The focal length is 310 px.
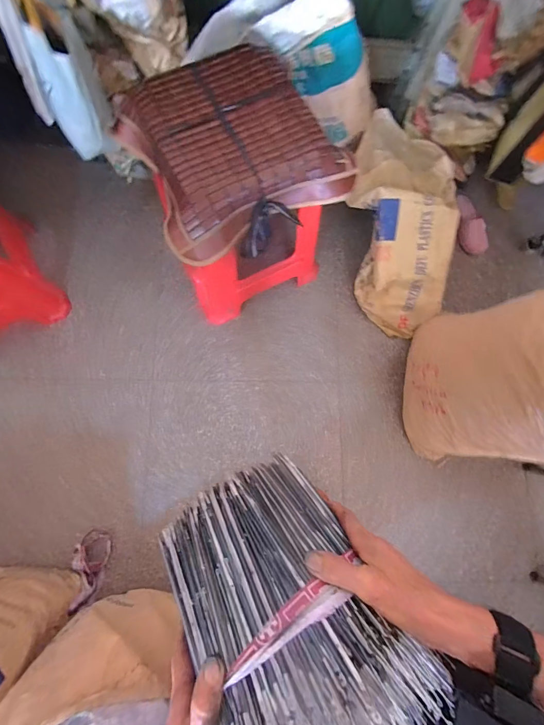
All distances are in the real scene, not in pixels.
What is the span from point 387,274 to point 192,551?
2.993ft

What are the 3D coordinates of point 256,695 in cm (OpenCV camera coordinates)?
(-1.1, 24.7, 23.1)

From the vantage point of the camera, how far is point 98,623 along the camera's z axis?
0.596m

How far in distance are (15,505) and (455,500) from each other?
1365mm

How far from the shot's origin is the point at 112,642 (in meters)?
0.557

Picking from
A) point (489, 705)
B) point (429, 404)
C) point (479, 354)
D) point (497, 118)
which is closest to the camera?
point (489, 705)

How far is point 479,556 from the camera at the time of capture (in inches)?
37.91

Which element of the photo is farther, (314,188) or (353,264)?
(353,264)

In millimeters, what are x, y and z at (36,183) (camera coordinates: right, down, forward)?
(-848, -644, 1122)

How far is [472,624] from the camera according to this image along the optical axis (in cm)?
24.4

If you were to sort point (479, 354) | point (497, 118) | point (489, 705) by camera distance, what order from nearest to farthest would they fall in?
1. point (489, 705)
2. point (479, 354)
3. point (497, 118)

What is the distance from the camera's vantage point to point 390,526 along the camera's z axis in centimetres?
95.5

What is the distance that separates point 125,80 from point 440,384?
1224mm

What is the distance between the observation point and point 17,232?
2.935ft

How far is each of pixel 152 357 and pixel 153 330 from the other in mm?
93

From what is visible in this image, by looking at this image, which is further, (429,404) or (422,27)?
(422,27)

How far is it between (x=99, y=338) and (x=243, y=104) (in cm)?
79.0

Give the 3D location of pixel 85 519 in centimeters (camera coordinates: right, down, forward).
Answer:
(-56.0, 47.0, 93.5)

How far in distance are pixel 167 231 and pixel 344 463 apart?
826 millimetres

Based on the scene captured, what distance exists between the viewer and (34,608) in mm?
752

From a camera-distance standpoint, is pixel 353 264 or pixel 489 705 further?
pixel 353 264

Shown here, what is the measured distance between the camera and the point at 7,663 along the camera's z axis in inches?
25.37

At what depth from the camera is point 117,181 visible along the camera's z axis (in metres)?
1.153
